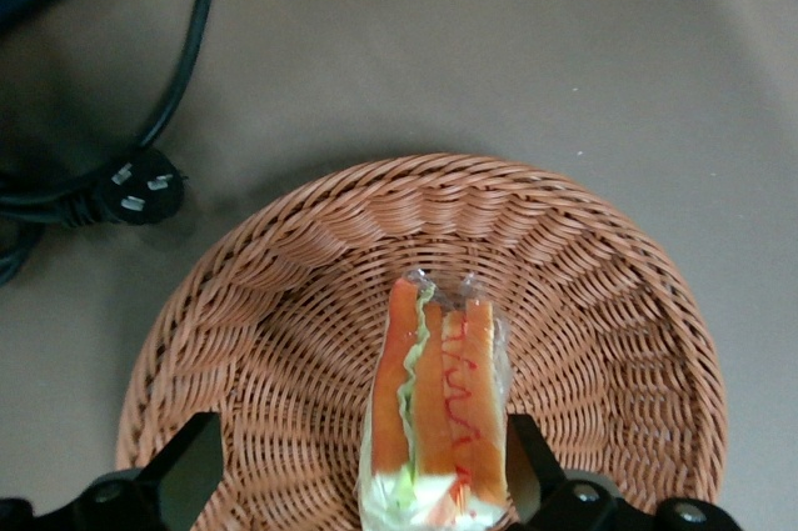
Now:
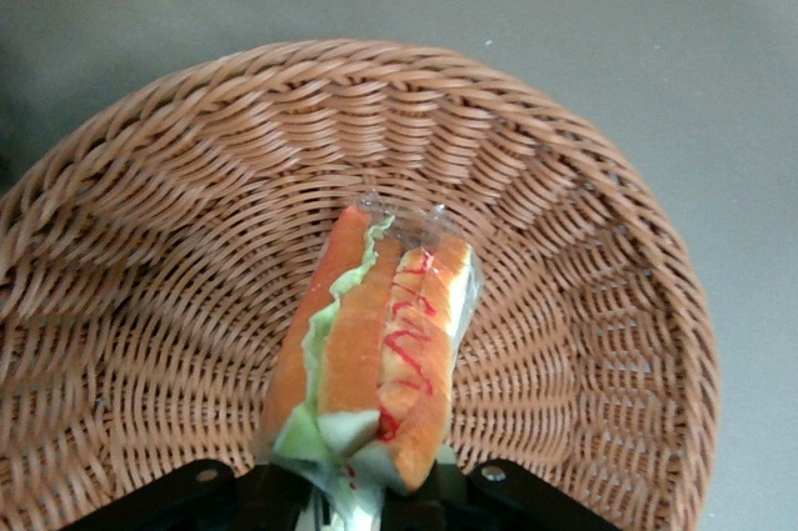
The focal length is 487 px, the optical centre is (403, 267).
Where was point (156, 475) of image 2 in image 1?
[267, 459]
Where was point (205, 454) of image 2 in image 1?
[307, 448]
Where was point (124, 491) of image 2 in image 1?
[238, 466]
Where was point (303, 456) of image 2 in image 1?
moved
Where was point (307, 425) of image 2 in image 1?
moved
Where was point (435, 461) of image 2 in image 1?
on the gripper
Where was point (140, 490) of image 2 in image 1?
on the gripper
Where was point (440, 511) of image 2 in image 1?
on the gripper
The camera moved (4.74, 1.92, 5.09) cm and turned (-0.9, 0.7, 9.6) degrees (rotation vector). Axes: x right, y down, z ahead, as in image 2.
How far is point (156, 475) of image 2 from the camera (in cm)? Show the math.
Same point in image 1: (267, 459)
Lens distortion: small
Corrected for the turn = (267, 459) rotated by (0.9, -0.7, -9.6) degrees = (295, 471)
Parallax in x = 295 - 156 = 139 px
Pixels from centre = 295 - 403 = -108 px
Depth = (focal length · move right - pixels from centre · move ahead) / parallax = (487 · 4.74 - (-108) · 5.09) / 139 = (2308.38 - (-549.72)) / 139 = 2858.1 / 139 = 20.6 cm
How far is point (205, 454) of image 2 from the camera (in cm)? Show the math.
Same point in image 1: (307, 448)
Lens distortion: small
Corrected for the turn = (307, 448) rotated by (0.9, -0.7, -9.6) degrees = (332, 454)
Parallax in x = 332 - 205 = 127 px
Pixels from centre = 332 - 403 = -71 px
Depth = (focal length · move right - pixels from centre · move ahead) / parallax = (487 · 4.74 - (-71) · 5.09) / 127 = (2308.38 - (-361.39)) / 127 = 2669.77 / 127 = 21.0 cm
